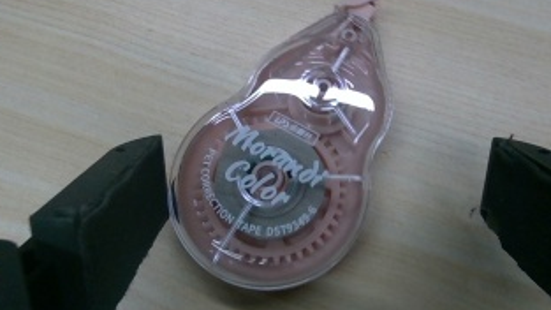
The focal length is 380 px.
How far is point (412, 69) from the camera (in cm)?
12.3
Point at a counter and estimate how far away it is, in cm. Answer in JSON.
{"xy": [94, 23], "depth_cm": 13.3}
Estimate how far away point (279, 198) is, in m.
0.08
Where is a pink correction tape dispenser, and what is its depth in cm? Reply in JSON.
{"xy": [287, 182], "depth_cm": 8.5}
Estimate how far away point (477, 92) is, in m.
0.12
